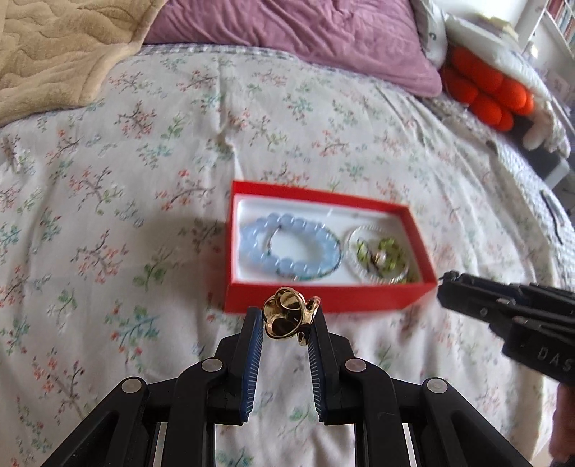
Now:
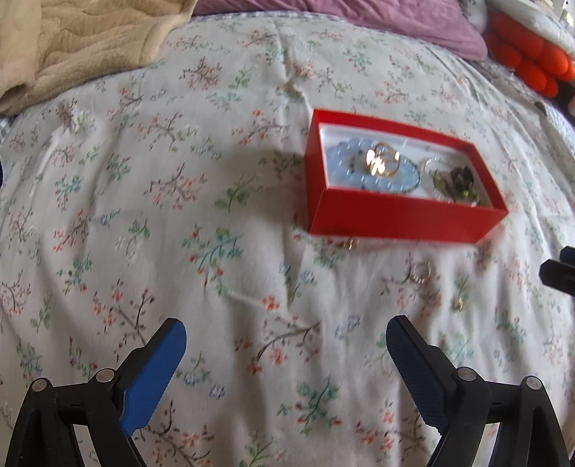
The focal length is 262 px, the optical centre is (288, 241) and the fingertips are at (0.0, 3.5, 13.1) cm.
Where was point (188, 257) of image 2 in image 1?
[110, 334]
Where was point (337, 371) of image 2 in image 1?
[251, 443]
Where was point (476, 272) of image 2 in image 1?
[400, 341]
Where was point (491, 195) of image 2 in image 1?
[421, 264]
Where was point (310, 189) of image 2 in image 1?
[225, 268]
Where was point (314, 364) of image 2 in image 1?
[229, 437]
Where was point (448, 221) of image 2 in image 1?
[367, 299]
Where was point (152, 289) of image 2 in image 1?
[82, 361]
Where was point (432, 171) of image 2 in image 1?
[358, 242]
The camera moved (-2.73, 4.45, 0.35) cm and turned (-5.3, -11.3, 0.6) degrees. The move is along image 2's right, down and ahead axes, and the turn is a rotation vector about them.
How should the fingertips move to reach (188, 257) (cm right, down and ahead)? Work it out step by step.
In image 1: (110, 334)
Lens distortion: too large to triangulate
Depth by eye ≈ 18.4 cm
Right of the camera ≈ -7.4 cm
Down from the camera ≈ 1.2 cm
Offset = (right, down, depth) − fingertips = (-7.4, 1.2, 18.4) − (0.0, 3.5, 13.1) = (-7.4, -2.3, 5.3) cm
Between the fingers? no
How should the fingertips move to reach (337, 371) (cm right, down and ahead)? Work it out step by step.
In image 1: (251, 443)
Lens distortion: too large to triangulate
Depth by eye ≈ 15.9 cm
Right of the camera ≈ 3.3 cm
Down from the camera ≈ 8.8 cm
Offset = (right, down, depth) − fingertips = (3.3, 8.8, 15.9) − (0.0, 3.5, 13.1) = (3.3, 5.3, 2.8) cm
Between the fingers? no
